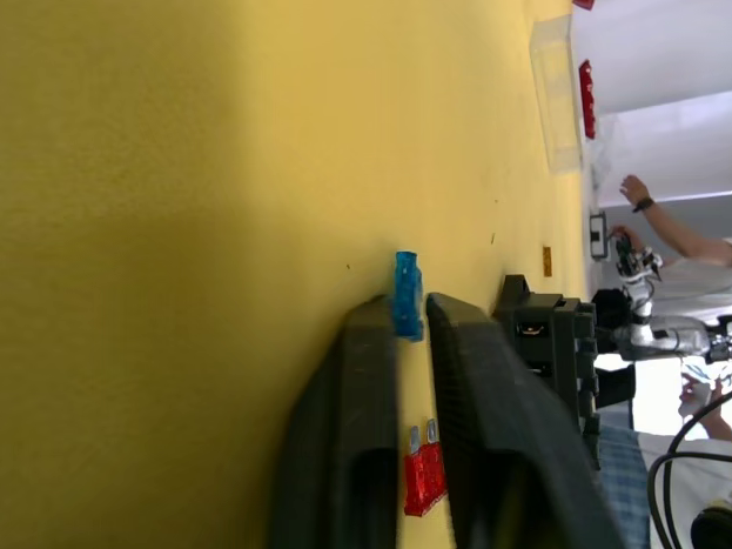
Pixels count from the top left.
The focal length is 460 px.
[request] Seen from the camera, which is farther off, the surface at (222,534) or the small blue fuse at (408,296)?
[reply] small blue fuse at (408,296)
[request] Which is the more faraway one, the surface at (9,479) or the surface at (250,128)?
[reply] surface at (250,128)
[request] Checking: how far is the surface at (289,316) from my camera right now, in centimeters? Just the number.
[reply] 7.6
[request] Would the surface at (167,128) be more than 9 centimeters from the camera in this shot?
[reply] Nope
